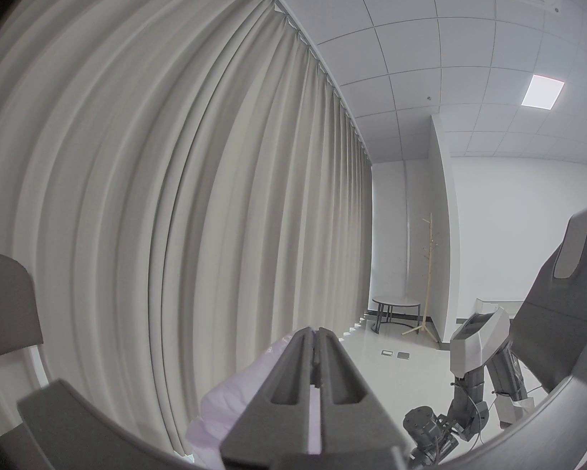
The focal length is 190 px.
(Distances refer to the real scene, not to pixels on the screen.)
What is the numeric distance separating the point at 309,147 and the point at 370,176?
2.112 metres

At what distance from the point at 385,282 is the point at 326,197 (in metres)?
2.031

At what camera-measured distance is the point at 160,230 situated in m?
0.508

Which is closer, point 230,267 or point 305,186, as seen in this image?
point 230,267

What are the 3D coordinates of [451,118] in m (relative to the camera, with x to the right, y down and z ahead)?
(1.989, -1.519, 1.625)

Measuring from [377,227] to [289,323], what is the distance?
7.894ft

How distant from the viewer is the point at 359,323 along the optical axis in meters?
2.383

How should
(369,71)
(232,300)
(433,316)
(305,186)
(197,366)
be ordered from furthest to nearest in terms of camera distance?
(433,316)
(369,71)
(305,186)
(232,300)
(197,366)

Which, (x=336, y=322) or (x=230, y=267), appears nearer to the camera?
(x=230, y=267)

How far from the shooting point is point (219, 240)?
714mm

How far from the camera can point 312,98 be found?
1275 mm

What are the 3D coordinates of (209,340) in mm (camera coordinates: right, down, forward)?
(-344, 420, 658)

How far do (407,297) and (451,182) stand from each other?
178.1 centimetres

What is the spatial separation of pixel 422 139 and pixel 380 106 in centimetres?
90.0

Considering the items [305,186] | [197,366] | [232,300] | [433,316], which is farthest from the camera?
[433,316]

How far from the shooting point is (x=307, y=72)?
1.209 meters

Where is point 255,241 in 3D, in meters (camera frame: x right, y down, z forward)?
(-0.171, 0.028, 0.838)

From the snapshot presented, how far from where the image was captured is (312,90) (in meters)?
1.288

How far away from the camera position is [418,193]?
8.412 ft

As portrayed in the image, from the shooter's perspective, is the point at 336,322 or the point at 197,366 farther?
the point at 336,322

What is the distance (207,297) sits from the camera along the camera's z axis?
0.662 metres

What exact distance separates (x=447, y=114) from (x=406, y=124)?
1.863 feet

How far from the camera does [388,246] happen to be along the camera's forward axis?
2729 millimetres
